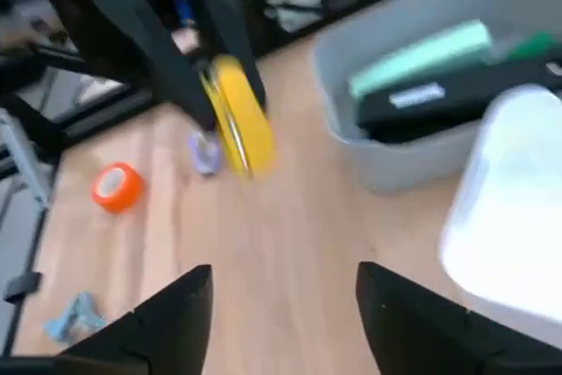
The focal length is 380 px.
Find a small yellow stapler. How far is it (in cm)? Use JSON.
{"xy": [240, 117], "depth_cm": 13.2}
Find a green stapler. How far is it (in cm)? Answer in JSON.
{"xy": [422, 59], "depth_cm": 31.5}
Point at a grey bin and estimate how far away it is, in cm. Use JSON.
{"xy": [385, 152], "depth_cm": 27.4}
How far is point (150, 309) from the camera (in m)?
0.075
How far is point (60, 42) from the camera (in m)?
0.167
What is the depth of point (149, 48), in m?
0.137
